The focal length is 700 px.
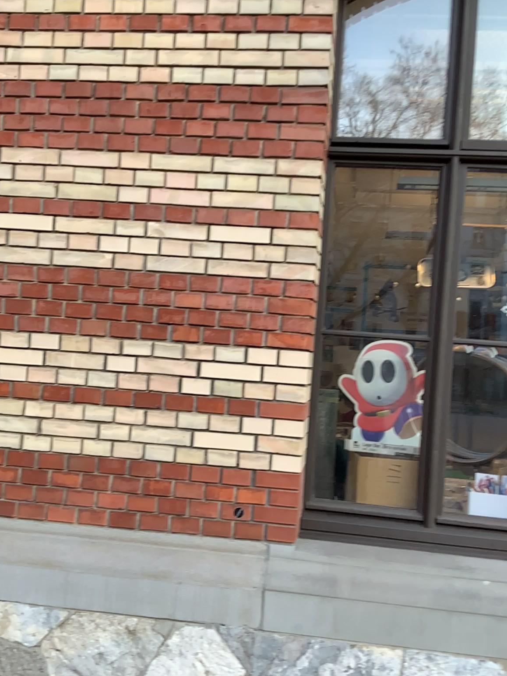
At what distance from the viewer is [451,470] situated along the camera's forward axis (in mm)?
2936

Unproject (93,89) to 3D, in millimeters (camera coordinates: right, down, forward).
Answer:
(-668, -1037, 2915)

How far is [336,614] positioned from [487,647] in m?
0.56

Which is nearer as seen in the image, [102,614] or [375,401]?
[102,614]

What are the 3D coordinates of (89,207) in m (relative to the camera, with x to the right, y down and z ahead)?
(-0.68, -0.54, 2.91)

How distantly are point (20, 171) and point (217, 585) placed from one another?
6.17ft

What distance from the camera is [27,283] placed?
295cm

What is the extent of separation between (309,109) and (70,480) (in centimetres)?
180

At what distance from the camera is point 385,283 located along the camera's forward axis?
301 centimetres

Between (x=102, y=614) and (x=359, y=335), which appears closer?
(x=102, y=614)

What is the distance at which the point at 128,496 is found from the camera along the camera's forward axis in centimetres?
287

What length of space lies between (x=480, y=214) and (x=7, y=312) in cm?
310

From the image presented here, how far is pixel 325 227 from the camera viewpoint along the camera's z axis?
2968 millimetres

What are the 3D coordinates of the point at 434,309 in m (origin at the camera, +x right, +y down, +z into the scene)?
(0.77, -0.12, 2.94)

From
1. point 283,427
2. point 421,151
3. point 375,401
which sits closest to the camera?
point 283,427

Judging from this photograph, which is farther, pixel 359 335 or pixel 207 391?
pixel 359 335

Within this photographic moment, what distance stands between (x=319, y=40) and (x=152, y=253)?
1.12m

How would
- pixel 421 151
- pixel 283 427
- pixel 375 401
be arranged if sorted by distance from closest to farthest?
pixel 283 427 < pixel 421 151 < pixel 375 401

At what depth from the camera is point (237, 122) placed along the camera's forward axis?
111 inches

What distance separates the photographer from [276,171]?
2785mm

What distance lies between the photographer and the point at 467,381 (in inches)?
117

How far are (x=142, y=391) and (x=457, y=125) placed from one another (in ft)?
5.79

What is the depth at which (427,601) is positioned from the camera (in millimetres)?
2599
